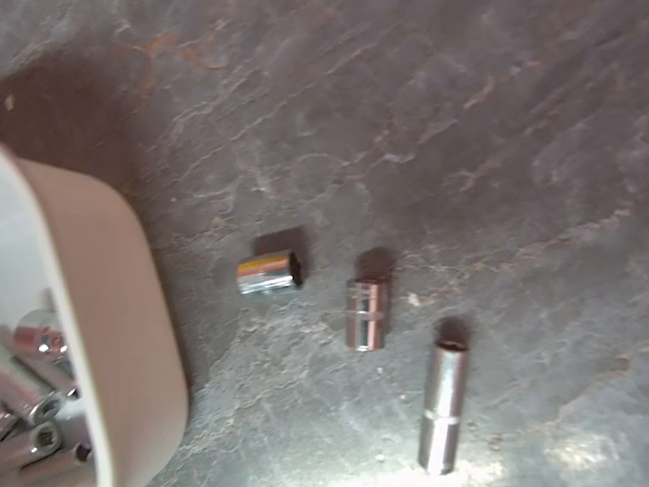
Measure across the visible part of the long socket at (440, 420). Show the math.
True size ≈ 5.0 cm
Opposite edges: (434, 474), (450, 341)
Size in the image = √((450 - 434)² + (474 - 341)²) = 134 px
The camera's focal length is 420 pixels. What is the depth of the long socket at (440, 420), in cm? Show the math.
Distance from the camera = focal length × true size / size in the image = 420 × 5.0 / 134 = 15.7 cm
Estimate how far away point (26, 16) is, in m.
0.214
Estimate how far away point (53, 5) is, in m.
0.208
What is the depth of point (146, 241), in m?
0.205
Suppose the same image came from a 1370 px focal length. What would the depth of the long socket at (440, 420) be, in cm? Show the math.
Distance from the camera = focal length × true size / size in the image = 1370 × 5.0 / 134 = 51.1 cm
